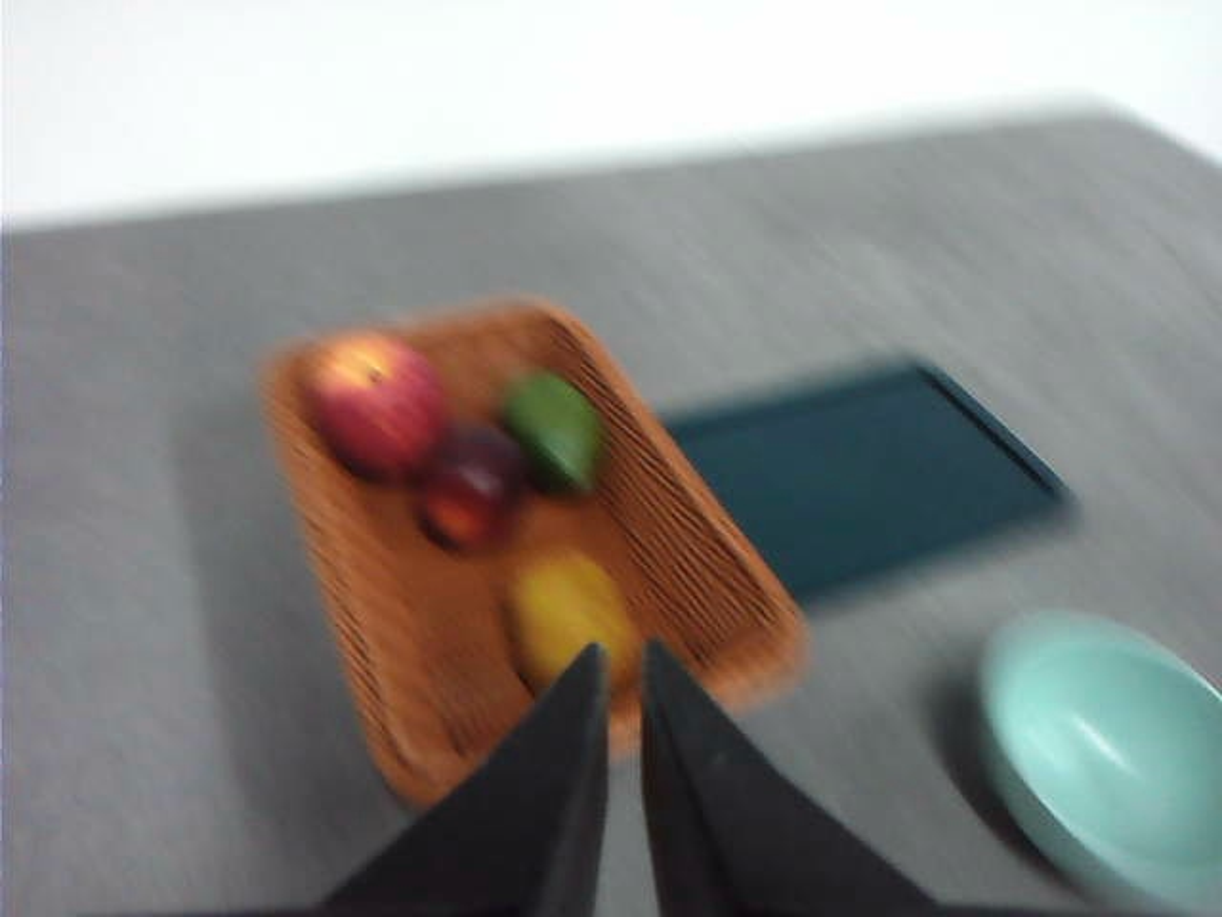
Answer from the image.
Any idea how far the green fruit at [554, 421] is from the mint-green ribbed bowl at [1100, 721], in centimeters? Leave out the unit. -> 31.7
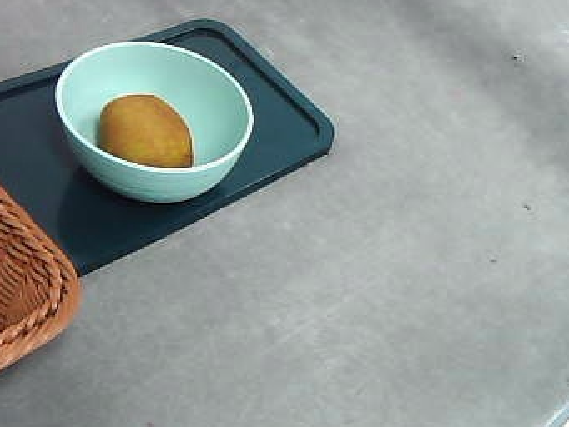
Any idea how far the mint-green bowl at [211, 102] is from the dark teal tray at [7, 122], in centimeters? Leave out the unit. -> 13.7
